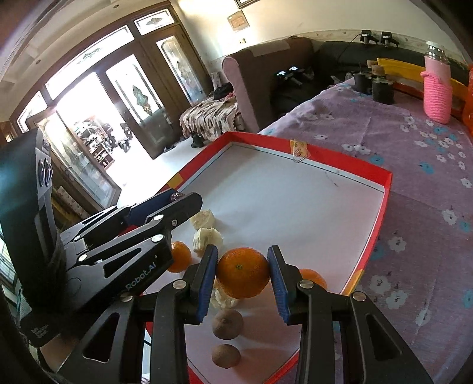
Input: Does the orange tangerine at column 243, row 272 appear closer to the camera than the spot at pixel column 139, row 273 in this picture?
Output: No
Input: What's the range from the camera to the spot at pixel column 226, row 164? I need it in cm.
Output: 27.6 centimeters from the camera.
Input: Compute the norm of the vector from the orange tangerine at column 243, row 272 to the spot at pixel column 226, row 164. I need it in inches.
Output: That's roughly 8.0 inches.
